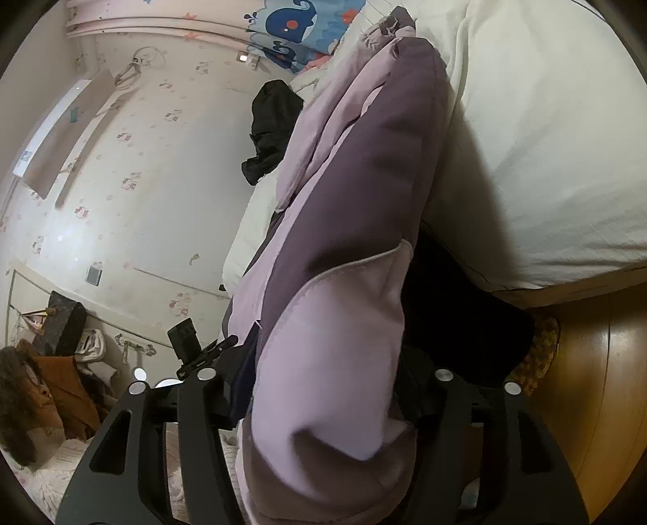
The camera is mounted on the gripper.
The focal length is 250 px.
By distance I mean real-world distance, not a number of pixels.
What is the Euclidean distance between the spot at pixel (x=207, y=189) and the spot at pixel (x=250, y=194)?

~245 mm

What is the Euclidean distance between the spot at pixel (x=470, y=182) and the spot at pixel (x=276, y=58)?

~1484 mm

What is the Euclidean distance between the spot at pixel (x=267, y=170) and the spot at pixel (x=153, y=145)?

~834 mm

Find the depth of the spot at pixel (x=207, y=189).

About 1227 mm from the camera.

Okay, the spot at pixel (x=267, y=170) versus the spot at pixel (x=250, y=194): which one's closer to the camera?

The spot at pixel (x=267, y=170), I think.

